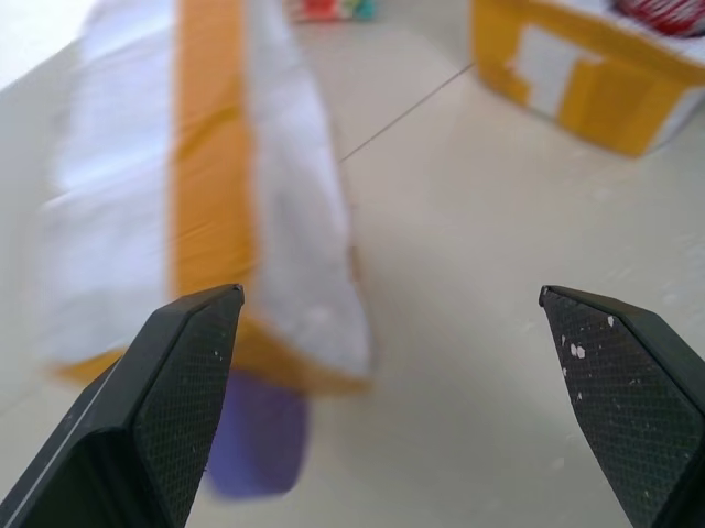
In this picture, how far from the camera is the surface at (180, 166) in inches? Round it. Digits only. 7
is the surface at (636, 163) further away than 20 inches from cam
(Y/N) N
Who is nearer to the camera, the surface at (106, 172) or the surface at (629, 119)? surface at (106, 172)
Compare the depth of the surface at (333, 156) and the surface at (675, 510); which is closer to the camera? surface at (675, 510)
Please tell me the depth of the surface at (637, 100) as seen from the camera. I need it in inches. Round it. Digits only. 10
